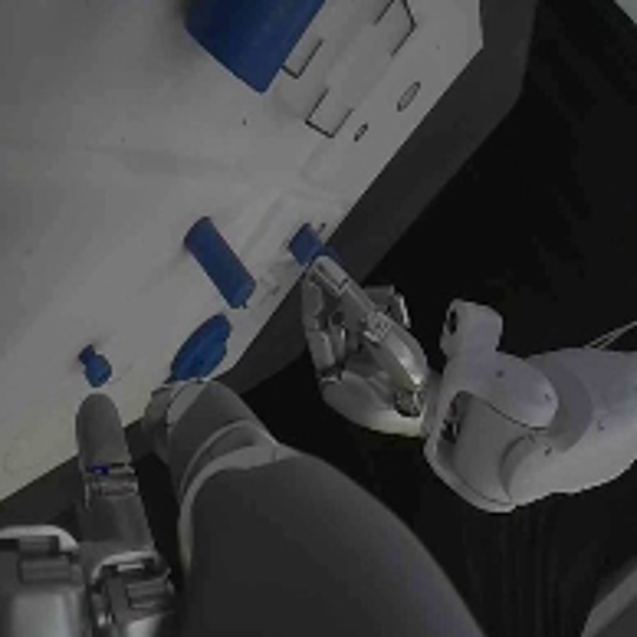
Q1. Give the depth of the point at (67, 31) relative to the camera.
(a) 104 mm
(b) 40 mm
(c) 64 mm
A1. a

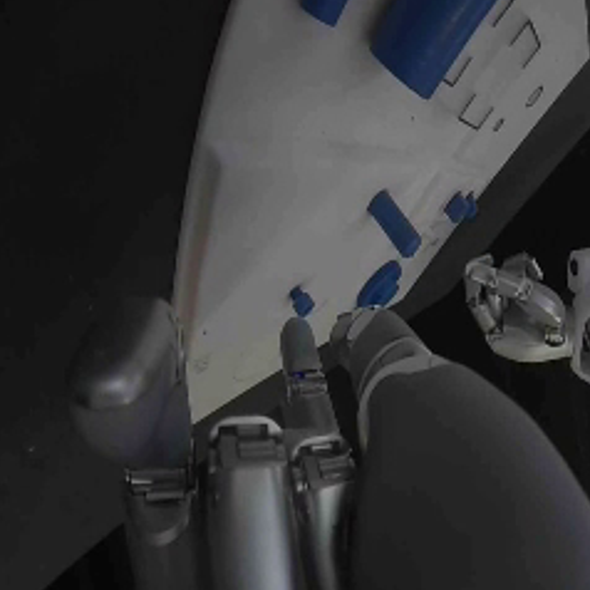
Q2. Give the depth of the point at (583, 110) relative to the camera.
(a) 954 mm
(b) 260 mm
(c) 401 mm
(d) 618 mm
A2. c

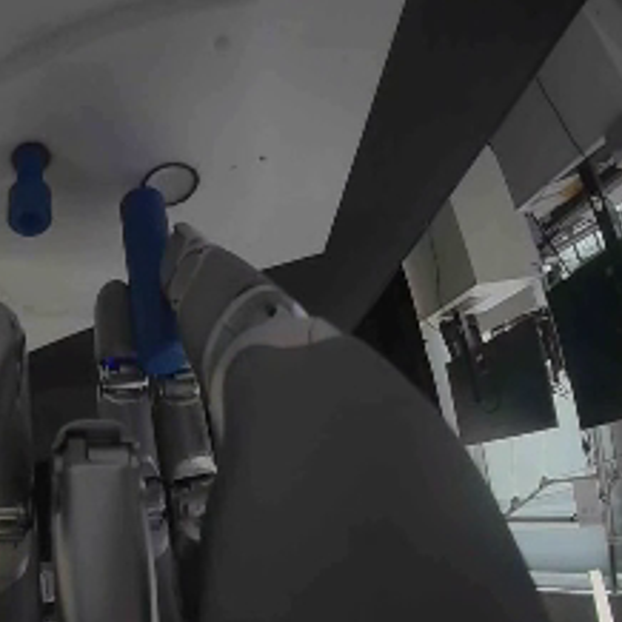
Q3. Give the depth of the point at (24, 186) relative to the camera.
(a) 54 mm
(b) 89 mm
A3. b

